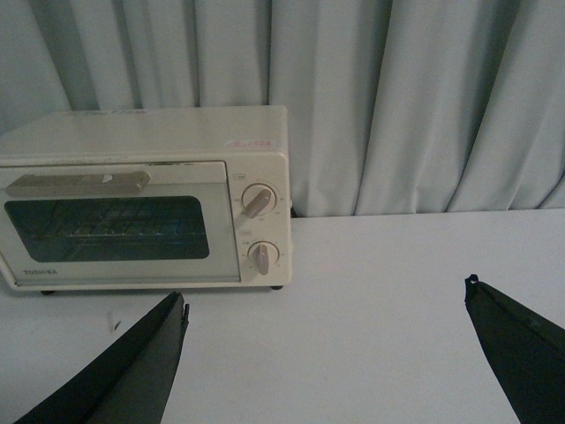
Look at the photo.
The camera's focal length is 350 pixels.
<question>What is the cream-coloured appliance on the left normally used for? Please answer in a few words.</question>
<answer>Toasting or heating food</answer>
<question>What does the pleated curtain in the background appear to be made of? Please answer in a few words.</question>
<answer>Fabric</answer>
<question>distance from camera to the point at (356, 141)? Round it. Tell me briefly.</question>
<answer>Approximately 56 centimeters.</answer>
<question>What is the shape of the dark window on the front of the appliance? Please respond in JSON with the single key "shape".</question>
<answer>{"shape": "rectangle with rounded corners"}</answer>
